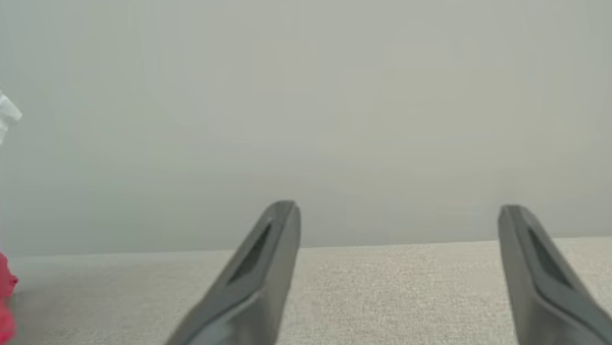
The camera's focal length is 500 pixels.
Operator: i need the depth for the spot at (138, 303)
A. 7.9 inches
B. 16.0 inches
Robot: B
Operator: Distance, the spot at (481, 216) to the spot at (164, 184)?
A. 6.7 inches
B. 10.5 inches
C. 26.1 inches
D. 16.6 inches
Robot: D
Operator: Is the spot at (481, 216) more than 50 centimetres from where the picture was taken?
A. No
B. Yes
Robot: B
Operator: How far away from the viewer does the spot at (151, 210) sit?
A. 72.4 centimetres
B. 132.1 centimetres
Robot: A
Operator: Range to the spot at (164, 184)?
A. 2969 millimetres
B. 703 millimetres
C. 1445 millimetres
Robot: B
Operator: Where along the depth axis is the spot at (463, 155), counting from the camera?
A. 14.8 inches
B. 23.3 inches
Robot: B
